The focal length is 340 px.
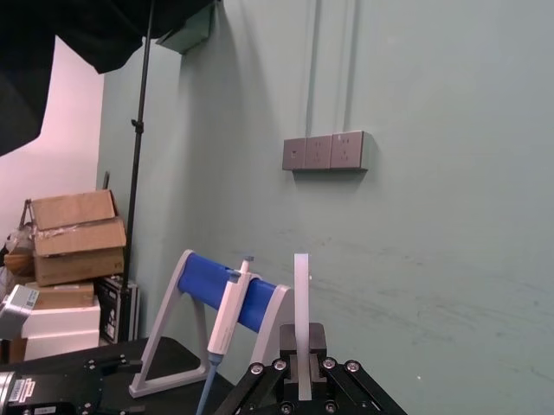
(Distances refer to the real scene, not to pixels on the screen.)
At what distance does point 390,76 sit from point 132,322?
157.4cm

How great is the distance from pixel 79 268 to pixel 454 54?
178.2 centimetres

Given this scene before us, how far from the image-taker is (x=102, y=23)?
1.124m

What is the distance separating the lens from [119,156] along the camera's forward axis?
2080mm

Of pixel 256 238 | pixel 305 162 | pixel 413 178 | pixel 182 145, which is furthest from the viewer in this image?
pixel 182 145

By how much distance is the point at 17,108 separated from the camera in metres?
1.119

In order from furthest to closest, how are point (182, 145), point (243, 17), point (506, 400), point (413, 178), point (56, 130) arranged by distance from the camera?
point (56, 130)
point (182, 145)
point (243, 17)
point (413, 178)
point (506, 400)

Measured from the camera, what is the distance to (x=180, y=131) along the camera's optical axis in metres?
1.484

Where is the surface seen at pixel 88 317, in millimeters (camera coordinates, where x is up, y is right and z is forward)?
(-488, -892, 1573)

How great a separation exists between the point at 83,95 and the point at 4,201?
84.2cm

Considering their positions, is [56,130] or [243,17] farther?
[56,130]

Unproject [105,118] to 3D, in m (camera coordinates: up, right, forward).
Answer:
(0.652, -1.200, 2.319)

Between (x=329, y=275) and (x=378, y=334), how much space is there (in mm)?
182

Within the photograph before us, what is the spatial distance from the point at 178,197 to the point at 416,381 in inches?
44.46

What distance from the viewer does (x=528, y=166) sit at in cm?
57.8

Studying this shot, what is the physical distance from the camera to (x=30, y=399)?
0.394m

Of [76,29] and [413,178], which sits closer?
[413,178]

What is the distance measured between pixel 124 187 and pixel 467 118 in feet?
6.128

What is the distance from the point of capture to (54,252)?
5.167 ft

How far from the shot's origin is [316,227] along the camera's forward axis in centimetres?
90.5

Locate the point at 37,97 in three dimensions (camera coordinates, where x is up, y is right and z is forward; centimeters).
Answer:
(39.8, -83.3, 115.9)

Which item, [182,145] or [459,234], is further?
[182,145]

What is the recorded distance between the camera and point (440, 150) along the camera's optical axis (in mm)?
684
